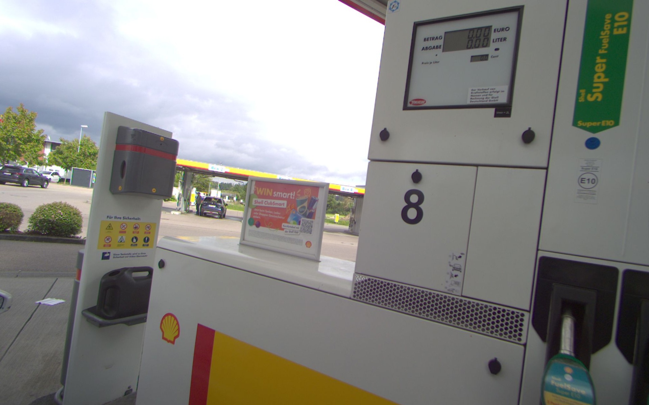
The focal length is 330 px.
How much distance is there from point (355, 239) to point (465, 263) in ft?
26.5

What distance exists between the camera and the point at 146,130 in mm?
2128

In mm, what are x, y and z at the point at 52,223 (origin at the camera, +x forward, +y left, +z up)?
(7936, 6511, -274)

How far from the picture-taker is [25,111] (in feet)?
108

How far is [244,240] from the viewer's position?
14667 mm

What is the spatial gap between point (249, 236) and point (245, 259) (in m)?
7.65

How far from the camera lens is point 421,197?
25444 millimetres

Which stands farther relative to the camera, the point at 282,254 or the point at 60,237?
the point at 282,254

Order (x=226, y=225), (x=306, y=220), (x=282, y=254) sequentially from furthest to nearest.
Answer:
(x=306, y=220) → (x=226, y=225) → (x=282, y=254)

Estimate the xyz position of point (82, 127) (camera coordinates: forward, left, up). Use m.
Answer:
(46.74, 34.10, 11.35)

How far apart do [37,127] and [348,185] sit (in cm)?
3293

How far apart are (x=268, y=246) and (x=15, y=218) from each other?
811 centimetres

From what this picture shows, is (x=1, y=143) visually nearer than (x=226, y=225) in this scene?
No

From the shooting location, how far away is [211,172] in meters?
27.7

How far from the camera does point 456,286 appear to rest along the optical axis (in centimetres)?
990

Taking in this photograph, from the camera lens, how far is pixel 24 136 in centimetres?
3232

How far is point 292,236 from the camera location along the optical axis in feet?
64.6

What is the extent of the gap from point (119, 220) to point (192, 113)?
1579 cm

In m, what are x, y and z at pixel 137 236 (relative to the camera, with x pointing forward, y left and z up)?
(11.81, 6.68, -0.83)

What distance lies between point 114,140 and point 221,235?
552 inches

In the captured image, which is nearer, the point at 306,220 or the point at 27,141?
the point at 306,220

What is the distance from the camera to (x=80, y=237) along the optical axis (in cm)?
859

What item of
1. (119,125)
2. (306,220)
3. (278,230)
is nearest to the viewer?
(119,125)
